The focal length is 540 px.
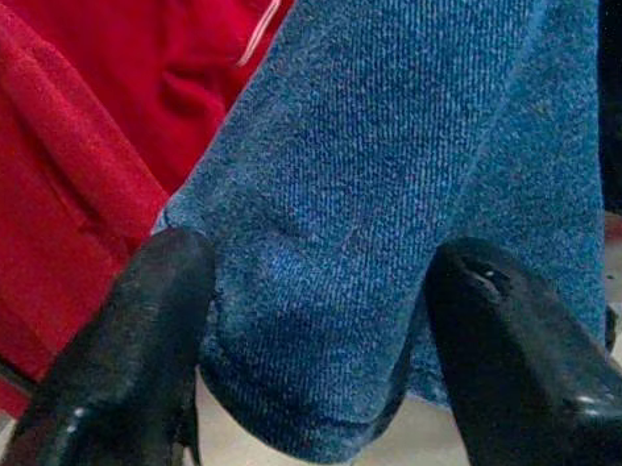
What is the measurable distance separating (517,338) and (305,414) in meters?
0.040

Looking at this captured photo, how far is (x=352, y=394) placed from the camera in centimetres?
9.5

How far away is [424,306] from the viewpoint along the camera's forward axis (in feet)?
0.317

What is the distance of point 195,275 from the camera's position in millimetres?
83

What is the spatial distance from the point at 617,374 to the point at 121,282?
67 millimetres

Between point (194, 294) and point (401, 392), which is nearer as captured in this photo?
point (194, 294)

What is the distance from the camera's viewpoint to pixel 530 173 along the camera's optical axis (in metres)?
0.107

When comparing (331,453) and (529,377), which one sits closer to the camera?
(529,377)

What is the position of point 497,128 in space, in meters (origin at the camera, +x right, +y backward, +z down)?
(0.035, -0.102, -0.020)

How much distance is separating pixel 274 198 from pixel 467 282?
38mm

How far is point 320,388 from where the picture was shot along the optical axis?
0.306 ft

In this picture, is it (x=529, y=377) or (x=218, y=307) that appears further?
(x=218, y=307)

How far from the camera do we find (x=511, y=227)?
4.29 inches

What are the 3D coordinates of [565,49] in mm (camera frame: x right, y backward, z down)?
(46, -99, -33)

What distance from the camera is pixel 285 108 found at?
4.06 inches

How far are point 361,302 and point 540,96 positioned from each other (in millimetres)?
52

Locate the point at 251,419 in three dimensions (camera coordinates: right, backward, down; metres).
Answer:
(-0.011, -0.099, 0.034)

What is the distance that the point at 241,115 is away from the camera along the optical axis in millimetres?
119

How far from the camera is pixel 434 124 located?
91 millimetres

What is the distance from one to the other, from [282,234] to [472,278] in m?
0.034
